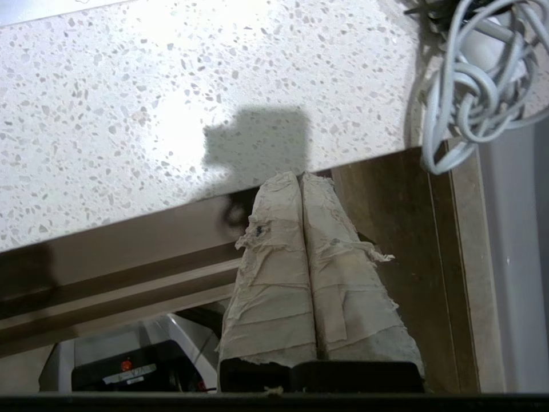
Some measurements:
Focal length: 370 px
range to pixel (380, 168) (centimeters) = 71.2
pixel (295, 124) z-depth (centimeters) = 23.8
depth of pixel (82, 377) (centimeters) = 89.3
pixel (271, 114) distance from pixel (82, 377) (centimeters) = 94.3
